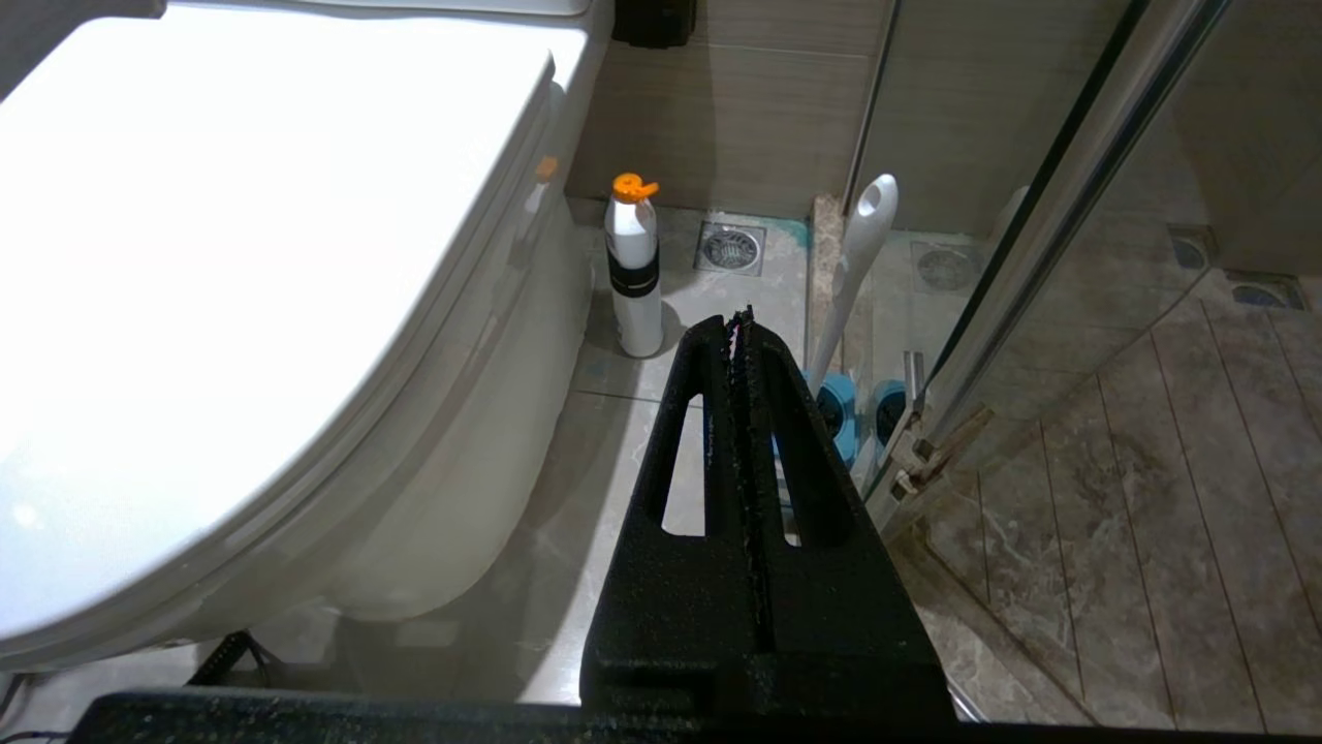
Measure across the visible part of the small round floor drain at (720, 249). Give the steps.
Actual span ≈ 8.2 cm
Edge pixels: (701, 249), (757, 249)
Span in the image = 757 - 701 = 56 px
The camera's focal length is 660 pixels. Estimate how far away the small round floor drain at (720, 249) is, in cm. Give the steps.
Distance from the camera = focal length * actual span / span in the image = 660 * 8.2 / 56 = 96.6 cm
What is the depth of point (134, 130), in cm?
48.0
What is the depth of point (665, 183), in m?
0.974
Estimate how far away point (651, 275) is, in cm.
75.3
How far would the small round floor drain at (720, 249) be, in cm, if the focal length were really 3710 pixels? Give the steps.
Distance from the camera = focal length * actual span / span in the image = 3710 * 8.2 / 56 = 543.2 cm
